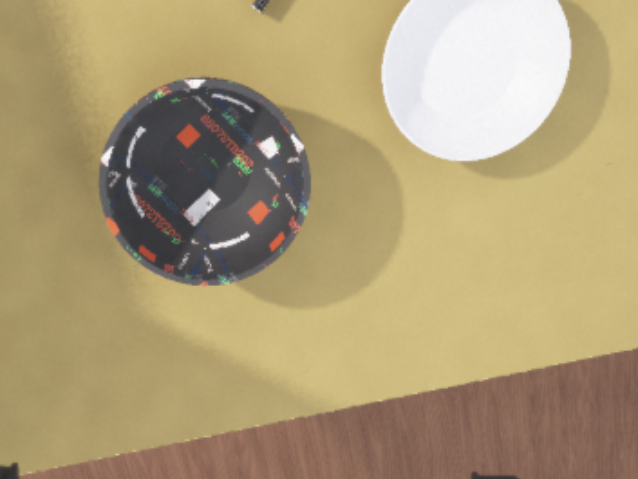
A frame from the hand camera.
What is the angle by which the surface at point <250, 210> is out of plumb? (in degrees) 52
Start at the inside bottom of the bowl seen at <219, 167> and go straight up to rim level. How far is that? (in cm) 4
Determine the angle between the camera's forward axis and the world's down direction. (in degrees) 21
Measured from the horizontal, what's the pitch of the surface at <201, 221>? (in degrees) 34
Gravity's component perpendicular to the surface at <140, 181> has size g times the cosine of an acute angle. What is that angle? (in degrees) 41
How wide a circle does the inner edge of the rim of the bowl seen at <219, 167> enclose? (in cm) 10
